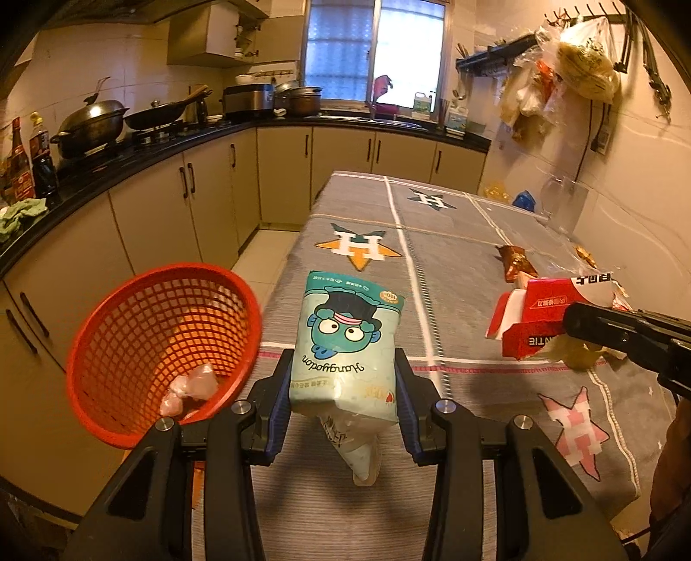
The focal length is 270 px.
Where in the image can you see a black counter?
(128, 160)

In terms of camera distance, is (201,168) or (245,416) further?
(201,168)

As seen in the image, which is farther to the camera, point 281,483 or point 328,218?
point 328,218

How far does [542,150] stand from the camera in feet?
2.563

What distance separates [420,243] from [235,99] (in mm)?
1569

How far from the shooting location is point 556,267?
14.13 inches

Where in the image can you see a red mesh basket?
(160, 345)

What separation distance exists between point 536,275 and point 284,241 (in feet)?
5.138

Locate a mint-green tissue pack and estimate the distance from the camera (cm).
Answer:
(345, 345), 10.3 cm

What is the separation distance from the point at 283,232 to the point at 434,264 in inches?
62.65

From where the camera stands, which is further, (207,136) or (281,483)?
(207,136)

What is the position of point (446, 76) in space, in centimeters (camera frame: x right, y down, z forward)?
(77.3, -158.5, 141.8)

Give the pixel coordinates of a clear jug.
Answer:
(562, 207)

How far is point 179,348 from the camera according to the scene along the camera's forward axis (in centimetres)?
29.4

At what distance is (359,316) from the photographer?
0.116 m

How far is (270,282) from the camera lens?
1.365 meters

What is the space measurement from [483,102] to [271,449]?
1943 mm

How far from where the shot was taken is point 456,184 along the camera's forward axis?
1462 millimetres

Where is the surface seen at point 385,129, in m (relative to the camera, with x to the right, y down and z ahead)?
(0.242, -0.904, 1.317)

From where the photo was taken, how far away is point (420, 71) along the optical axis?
149.7 cm

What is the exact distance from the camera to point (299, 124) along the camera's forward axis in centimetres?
133.1
